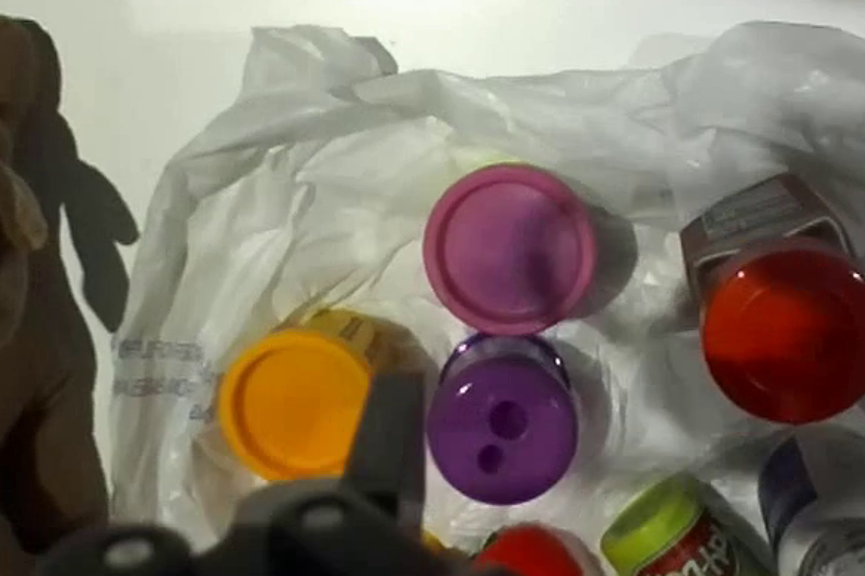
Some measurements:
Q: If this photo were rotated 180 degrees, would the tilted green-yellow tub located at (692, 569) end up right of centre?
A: no
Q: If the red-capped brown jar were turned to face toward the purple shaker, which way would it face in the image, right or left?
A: left
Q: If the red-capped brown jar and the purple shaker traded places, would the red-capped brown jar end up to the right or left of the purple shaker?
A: left
